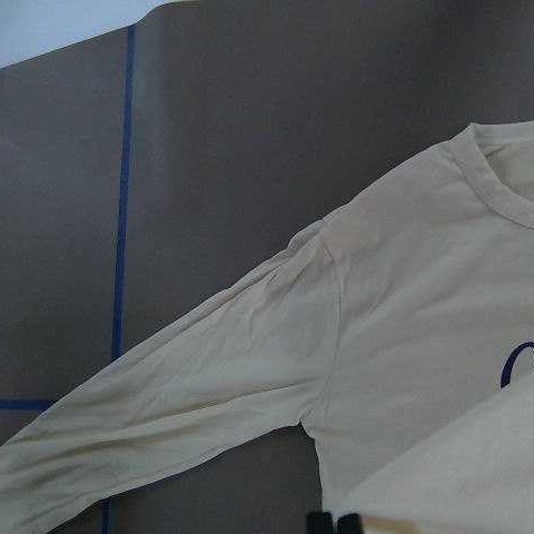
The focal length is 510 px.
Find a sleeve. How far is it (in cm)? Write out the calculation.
Pixel: (237, 372)
Endpoints: (117, 360), (191, 466)
Apparent size = sqrt((191 - 117)^2 + (466 - 360)^2) = 129 px
Physical size: about 11.9 cm
Distance = focal length * physical size / apparent size = 510 * 11.9 / 129 = 47.0 cm
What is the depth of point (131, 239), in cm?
50.3
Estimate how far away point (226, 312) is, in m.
0.44
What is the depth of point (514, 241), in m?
0.36
